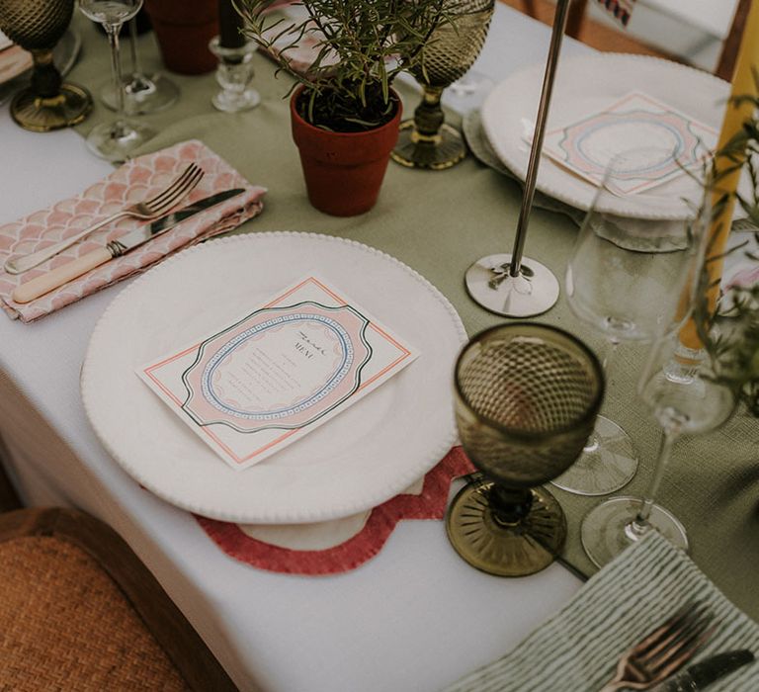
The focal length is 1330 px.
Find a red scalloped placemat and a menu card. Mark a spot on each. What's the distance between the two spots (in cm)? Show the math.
Red scalloped placemat: at (354, 544), depth ≈ 84.9 cm
Menu card: at (277, 371), depth ≈ 92.2 cm
Offset across the image ≈ 12.2 cm
Depth offset = 92.2 - 84.9 = 7.3 cm
Total distance = √(offset across the image² + depth offset²) = √(12.2² + 7.3²) = 14.2 cm
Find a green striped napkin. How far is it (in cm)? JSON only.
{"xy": [618, 627], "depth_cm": 79.3}
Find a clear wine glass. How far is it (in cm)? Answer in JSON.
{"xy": [628, 296], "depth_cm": 86.4}
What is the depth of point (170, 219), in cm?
106.0
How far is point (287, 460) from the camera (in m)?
0.868
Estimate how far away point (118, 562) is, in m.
1.045
